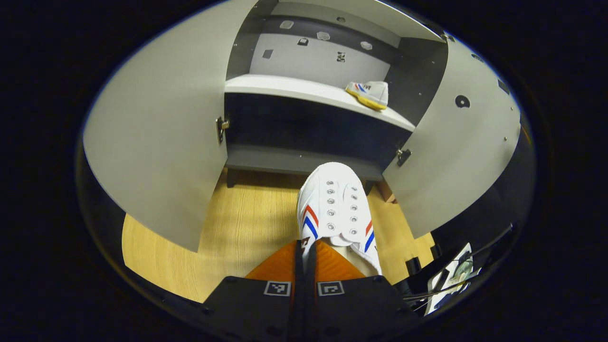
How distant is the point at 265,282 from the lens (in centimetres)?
5.4

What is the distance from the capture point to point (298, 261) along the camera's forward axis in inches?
3.65

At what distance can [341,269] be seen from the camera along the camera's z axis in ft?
0.262

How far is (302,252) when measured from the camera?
0.109 m

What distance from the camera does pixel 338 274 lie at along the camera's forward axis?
0.242 feet
